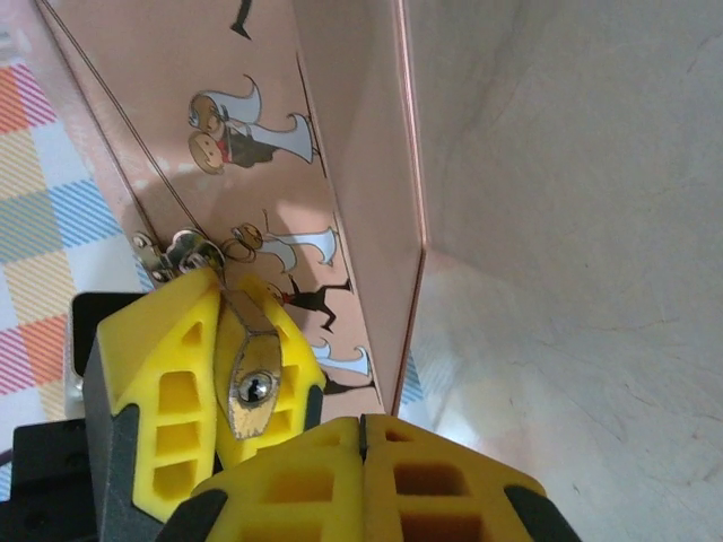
* **greater camera distance (the spot at (659, 440), the padlock @ (250, 368)):** The spot at (659, 440).
* **viewer distance to the spot at (212, 281):** 4.6 inches.
* **farther target (the spot at (415, 54), the spot at (558, 373)):** The spot at (415, 54).
* **the spot at (533, 85) distance from lens:** 5.9 inches.
* **the spot at (20, 340) z distance from camera:** 24.1 inches.
* **camera range to the spot at (520, 481):** 2.5 inches.
* **straight-line distance the padlock @ (250, 368) to the spot at (558, 373):** 5.6 inches.
